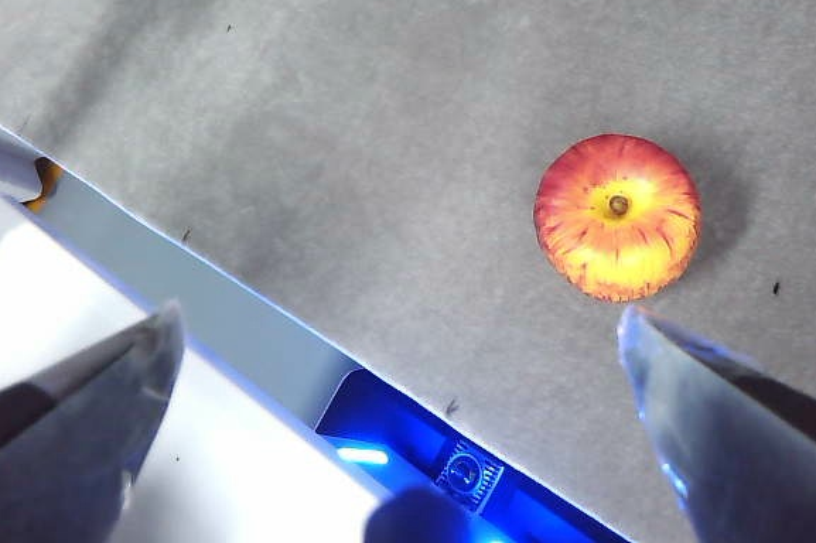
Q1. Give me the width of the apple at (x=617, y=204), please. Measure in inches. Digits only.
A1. 2.6

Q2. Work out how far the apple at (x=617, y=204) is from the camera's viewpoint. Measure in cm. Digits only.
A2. 26.7

